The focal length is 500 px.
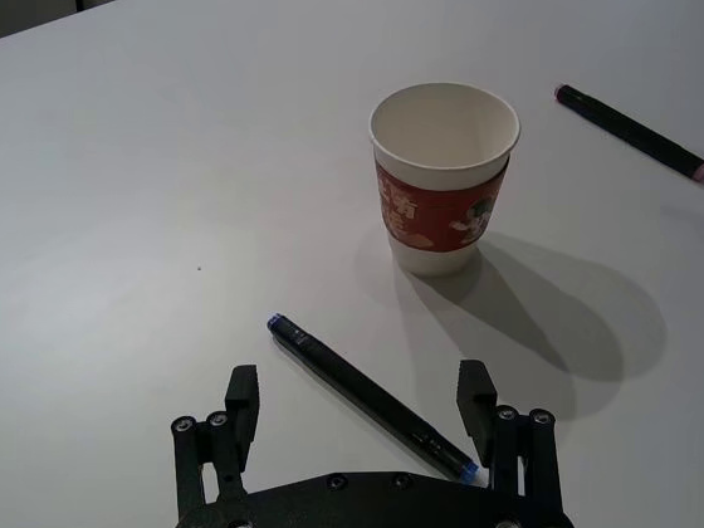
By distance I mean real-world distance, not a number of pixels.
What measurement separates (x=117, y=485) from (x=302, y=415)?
0.12 meters

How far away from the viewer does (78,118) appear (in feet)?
1.81

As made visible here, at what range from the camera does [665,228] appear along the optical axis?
0.38 m

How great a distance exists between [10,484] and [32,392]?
6.2cm

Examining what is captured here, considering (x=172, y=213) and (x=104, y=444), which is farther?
(x=172, y=213)

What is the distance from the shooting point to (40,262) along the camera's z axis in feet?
1.40

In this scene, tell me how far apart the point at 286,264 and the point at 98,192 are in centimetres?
22.6

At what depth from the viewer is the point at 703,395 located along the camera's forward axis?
317mm

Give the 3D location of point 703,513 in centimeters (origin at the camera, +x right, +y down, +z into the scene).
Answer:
(19.6, 13.9, 28.2)

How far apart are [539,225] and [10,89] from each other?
629mm

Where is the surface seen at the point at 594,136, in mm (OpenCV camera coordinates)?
(214, -113, 439)

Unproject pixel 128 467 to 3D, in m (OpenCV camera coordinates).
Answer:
(-0.139, 0.127, 0.304)

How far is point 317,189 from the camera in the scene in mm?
440

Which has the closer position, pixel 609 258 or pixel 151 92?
pixel 609 258

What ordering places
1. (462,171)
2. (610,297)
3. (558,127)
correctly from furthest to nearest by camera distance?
(558,127), (610,297), (462,171)

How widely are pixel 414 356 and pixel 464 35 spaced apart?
40.4cm

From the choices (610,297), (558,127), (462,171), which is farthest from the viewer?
(558,127)

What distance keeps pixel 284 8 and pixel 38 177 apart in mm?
382

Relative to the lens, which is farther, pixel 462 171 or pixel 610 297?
pixel 610 297

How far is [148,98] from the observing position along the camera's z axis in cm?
56.6

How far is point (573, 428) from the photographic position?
0.30 meters

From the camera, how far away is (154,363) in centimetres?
34.7

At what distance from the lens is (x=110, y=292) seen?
1.291 feet
